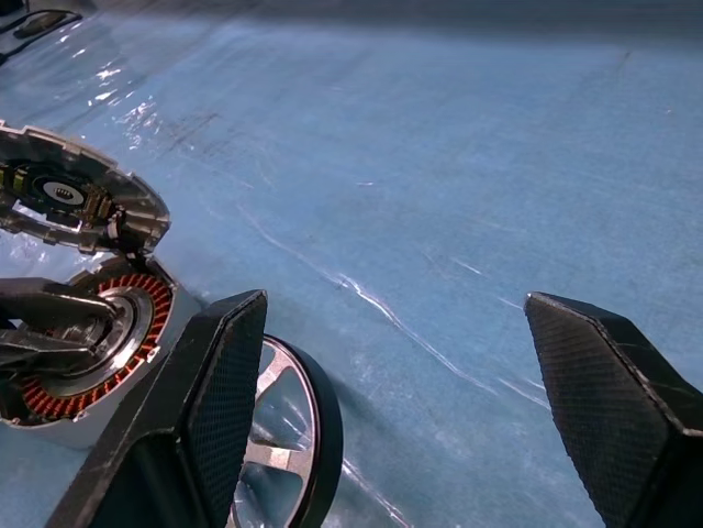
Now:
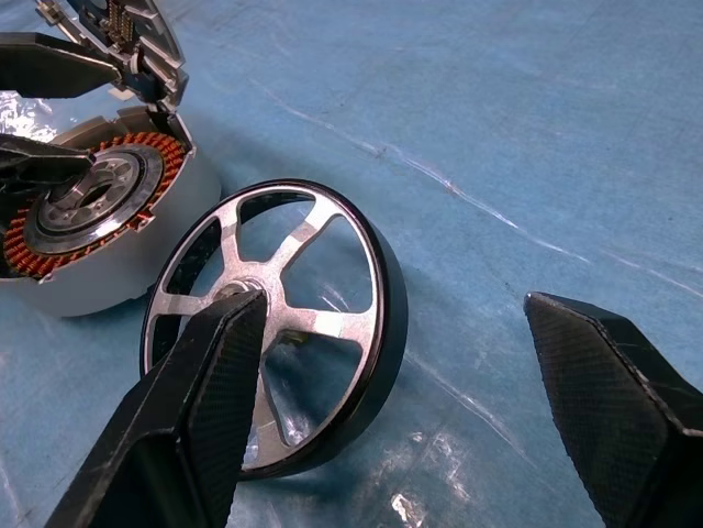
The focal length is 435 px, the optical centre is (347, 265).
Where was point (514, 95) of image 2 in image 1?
[448, 234]
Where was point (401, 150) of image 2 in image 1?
[356, 282]
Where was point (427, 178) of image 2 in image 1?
[375, 310]
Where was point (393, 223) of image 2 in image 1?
[346, 352]
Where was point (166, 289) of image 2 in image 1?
hidden
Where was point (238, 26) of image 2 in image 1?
[230, 153]
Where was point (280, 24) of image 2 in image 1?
[264, 153]
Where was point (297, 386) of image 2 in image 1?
[263, 498]
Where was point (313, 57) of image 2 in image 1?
[290, 188]
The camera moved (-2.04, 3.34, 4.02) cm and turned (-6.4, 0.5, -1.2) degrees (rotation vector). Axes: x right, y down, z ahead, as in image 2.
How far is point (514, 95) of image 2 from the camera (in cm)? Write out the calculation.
In image 1: (448, 234)
Lens distortion: small
Without the rotation = (448, 234) rotated by (6.4, -0.5, 1.2) degrees = (447, 187)
Disparity in y = 187 - 95 = 92 px
Pixels from centre = 187 - 265 = -78 px
Depth = (focal length · move down - pixels from centre · move ahead) / disparity = (435 · 3.34 - (-78) · 4.02) / 92 = (1452.9 - (-313.56)) / 92 = 1766.46 / 92 = 19.2 cm
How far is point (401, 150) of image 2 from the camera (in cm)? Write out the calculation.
In image 1: (356, 282)
Lens distortion: small
Without the rotation = (356, 282) rotated by (6.4, -0.5, 1.2) degrees = (352, 233)
Disparity in y = 233 - 150 = 83 px
Pixels from centre = 233 - 265 = -32 px
Depth = (focal length · move down - pixels from centre · move ahead) / disparity = (435 · 3.34 - (-32) · 4.02) / 83 = (1452.9 - (-128.64)) / 83 = 1581.54 / 83 = 19.1 cm
